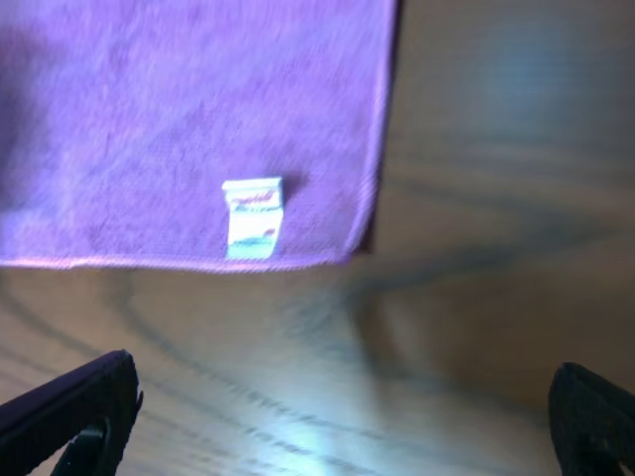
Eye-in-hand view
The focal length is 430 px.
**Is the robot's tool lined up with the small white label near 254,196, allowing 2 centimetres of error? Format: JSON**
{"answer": false}

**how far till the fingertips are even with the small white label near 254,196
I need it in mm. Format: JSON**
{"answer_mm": 91}

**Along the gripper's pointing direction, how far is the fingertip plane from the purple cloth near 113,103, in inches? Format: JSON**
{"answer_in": 5.8}

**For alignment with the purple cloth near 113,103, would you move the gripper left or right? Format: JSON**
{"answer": "left"}

